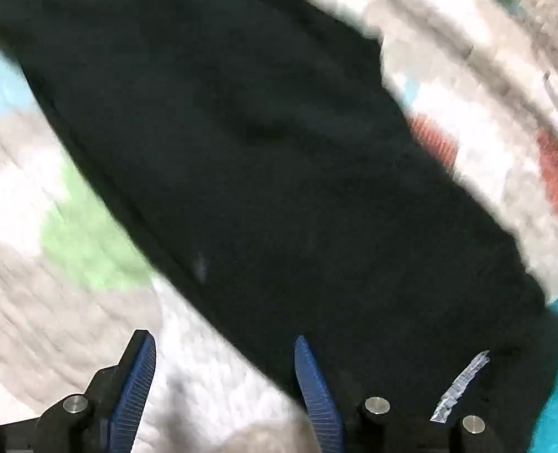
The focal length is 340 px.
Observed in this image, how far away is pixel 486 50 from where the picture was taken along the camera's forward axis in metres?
0.243

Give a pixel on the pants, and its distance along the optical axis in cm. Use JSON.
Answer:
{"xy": [257, 156], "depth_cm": 17.5}

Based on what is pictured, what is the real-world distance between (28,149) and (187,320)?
4.99 inches

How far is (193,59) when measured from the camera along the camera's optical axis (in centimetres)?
17.9

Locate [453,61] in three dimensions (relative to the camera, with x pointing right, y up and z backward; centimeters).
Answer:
(16.1, 14.7, -25.2)

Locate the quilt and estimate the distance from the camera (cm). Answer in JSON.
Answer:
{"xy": [7, 256], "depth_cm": 12.8}

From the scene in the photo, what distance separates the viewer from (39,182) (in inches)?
5.65

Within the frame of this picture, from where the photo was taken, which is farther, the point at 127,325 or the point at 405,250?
the point at 405,250

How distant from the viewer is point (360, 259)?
0.567 ft

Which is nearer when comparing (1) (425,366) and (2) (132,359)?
(2) (132,359)

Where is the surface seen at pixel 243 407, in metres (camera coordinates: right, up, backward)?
(-0.015, -0.085, -0.144)

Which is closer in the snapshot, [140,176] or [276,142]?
[140,176]

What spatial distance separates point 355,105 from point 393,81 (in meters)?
0.060

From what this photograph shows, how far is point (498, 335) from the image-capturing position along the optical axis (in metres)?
0.174

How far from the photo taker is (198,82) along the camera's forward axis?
0.176 metres

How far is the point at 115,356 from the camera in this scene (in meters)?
0.132

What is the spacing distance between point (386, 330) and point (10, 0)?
0.350 meters

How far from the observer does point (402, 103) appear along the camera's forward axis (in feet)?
0.738

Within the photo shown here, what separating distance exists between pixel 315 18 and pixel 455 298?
0.204 metres
